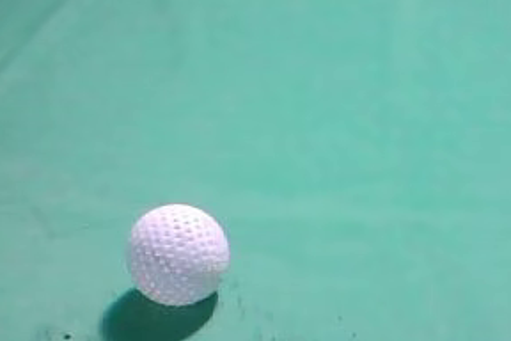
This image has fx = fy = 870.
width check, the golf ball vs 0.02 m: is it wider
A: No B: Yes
B

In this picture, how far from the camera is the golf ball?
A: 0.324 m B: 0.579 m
A

